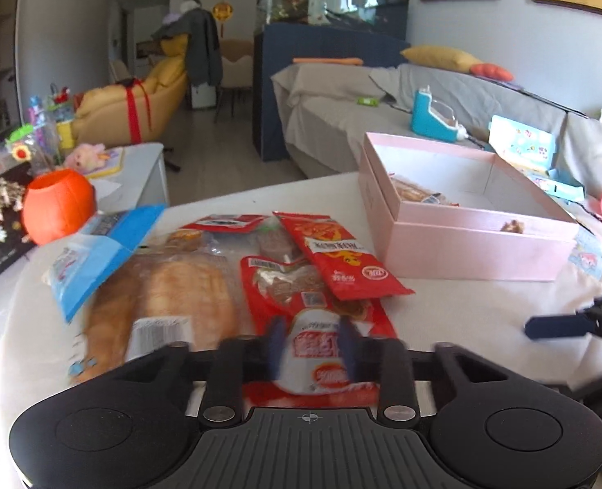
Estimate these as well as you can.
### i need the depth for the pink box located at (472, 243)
21.6 cm

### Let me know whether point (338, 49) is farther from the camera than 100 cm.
Yep

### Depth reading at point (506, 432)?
4.5 cm

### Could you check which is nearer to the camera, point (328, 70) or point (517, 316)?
Point (517, 316)

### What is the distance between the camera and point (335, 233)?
25.5 cm

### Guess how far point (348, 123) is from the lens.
107.3 cm

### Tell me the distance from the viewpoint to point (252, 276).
20.3 cm

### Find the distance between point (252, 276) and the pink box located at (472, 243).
16.9 cm

